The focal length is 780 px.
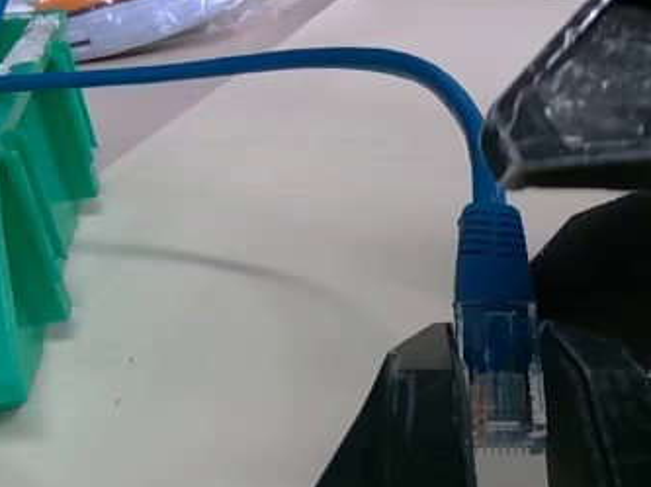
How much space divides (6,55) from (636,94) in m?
0.264

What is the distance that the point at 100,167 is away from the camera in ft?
1.186

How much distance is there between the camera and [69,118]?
0.299 m

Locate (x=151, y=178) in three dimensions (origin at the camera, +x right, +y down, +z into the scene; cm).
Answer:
(-7.2, -2.7, 34.4)

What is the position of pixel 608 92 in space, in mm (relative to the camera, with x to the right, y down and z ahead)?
(27, -15, 73)

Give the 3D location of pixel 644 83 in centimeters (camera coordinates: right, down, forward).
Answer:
(3.0, -1.5, 7.1)

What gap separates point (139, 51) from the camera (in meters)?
0.480

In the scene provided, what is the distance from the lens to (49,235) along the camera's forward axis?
26.2 cm

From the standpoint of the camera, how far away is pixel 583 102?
0.243ft

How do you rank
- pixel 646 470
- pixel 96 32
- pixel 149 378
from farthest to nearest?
pixel 96 32 → pixel 149 378 → pixel 646 470

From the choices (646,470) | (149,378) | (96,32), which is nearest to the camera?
(646,470)

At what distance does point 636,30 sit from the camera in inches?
2.89

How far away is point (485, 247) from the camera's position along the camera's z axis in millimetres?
110

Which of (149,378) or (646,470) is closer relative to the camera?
(646,470)

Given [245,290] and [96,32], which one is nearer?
[245,290]

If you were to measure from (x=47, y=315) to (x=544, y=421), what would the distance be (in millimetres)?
190

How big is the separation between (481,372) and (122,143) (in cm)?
31.8

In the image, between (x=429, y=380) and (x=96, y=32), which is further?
(x=96, y=32)

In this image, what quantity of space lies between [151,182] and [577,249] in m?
0.244

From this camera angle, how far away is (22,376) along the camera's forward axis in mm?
204

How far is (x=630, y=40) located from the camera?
73 millimetres

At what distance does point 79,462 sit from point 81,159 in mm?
142

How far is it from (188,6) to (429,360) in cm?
42.4
